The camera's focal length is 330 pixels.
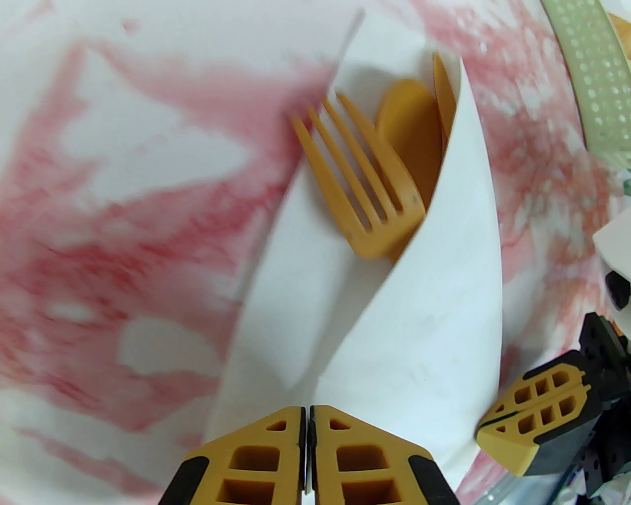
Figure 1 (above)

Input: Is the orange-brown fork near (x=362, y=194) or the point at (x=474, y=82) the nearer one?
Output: The closer one is the orange-brown fork near (x=362, y=194).
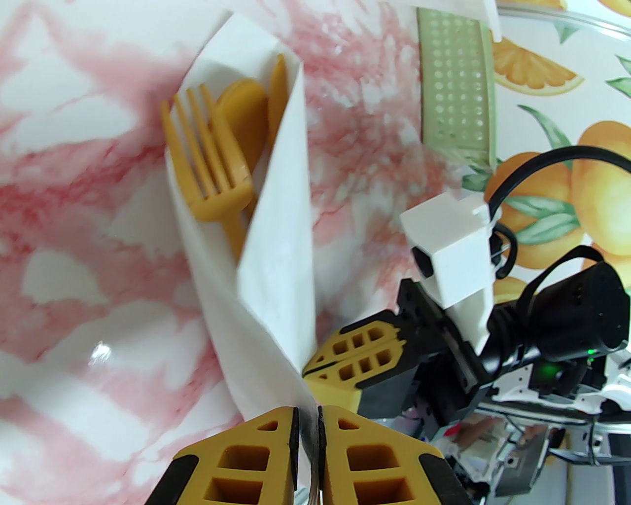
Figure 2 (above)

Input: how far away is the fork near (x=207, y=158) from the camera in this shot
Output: Depth: 0.106 meters.
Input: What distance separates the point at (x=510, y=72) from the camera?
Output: That's 0.575 meters.
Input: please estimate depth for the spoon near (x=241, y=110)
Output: 0.120 meters, roughly.
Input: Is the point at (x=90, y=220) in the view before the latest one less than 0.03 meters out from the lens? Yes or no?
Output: No
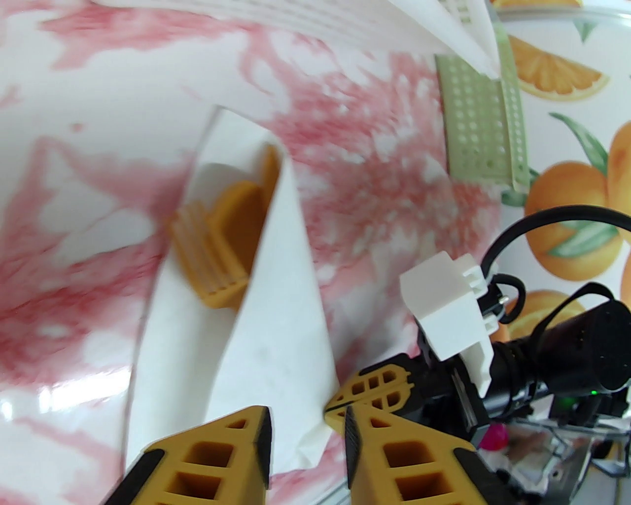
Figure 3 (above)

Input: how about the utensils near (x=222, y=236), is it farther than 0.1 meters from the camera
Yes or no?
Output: Yes
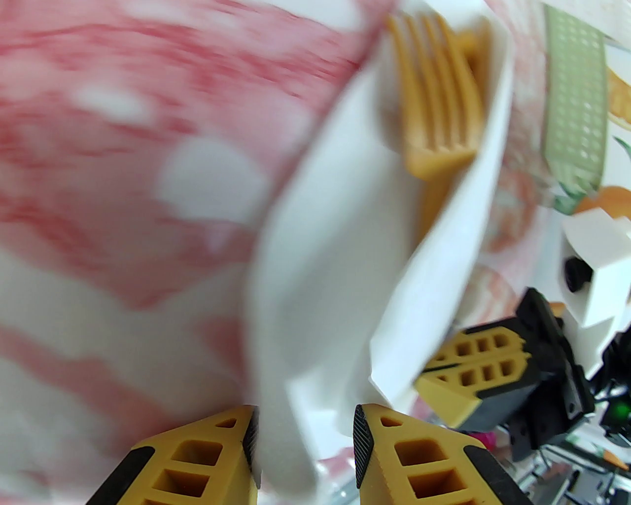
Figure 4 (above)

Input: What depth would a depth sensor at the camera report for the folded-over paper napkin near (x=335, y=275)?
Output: Around 0.093 meters.
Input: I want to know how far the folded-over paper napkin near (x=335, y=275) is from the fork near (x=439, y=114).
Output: roughly 0.055 meters
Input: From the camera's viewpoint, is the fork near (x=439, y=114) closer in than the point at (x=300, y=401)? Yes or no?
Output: Yes
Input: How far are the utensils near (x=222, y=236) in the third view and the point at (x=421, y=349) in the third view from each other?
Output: Around 0.166 meters, point to point.
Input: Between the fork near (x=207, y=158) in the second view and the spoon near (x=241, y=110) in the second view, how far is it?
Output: 0.028 meters
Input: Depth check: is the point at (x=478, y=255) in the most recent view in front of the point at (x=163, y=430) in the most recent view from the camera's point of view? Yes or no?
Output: No
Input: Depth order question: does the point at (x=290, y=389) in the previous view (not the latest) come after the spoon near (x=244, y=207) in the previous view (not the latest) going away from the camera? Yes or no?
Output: Yes
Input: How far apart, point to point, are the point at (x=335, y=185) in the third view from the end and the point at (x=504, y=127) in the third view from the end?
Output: Roughly 0.645 meters.
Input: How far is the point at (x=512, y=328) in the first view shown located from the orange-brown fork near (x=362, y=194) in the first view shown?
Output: The distance is about 0.135 meters.
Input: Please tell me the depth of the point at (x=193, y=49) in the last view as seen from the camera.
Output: 0.050 meters or so.
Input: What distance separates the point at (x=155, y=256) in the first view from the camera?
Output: I'd say 0.080 meters.
